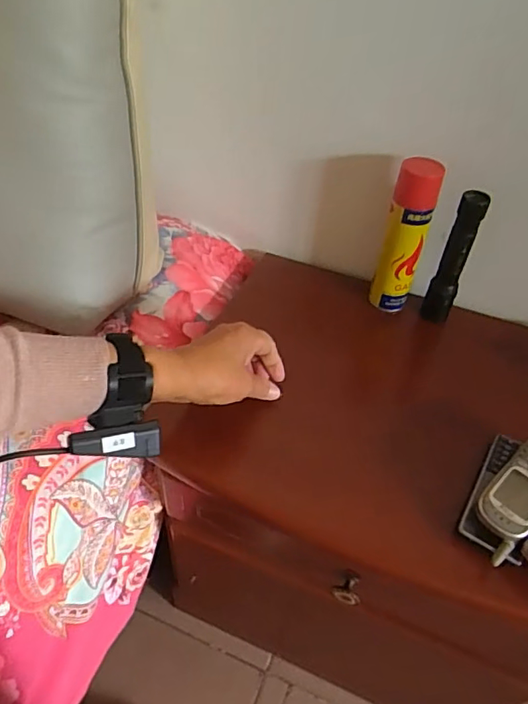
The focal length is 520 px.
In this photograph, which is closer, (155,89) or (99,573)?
(99,573)

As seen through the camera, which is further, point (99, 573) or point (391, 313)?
point (391, 313)

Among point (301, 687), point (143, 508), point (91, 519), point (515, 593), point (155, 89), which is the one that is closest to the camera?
point (515, 593)

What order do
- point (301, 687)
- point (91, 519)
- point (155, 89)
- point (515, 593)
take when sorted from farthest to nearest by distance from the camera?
point (301, 687) → point (155, 89) → point (91, 519) → point (515, 593)

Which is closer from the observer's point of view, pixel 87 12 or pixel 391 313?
pixel 87 12

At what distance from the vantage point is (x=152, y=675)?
77.3cm

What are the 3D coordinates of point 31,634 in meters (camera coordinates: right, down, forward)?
(-0.213, 0.259, 0.474)

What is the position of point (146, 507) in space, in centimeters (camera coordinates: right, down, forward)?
(-13.8, 18.3, 61.0)

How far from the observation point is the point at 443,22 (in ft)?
1.82

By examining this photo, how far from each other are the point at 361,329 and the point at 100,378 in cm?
35.0

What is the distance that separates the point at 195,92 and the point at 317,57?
17.5cm

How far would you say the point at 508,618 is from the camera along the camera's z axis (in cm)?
40.6

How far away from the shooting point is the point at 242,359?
0.45m

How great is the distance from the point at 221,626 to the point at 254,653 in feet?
0.21

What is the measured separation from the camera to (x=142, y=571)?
0.64 meters

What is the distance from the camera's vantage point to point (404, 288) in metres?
0.59

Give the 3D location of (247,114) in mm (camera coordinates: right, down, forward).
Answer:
(-22, -325, 709)

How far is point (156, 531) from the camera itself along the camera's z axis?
24.85 inches

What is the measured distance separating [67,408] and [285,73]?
51.3cm

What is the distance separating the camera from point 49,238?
0.53 m

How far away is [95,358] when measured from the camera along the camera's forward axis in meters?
0.37

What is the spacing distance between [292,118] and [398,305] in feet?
0.99

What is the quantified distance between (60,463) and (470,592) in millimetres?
365
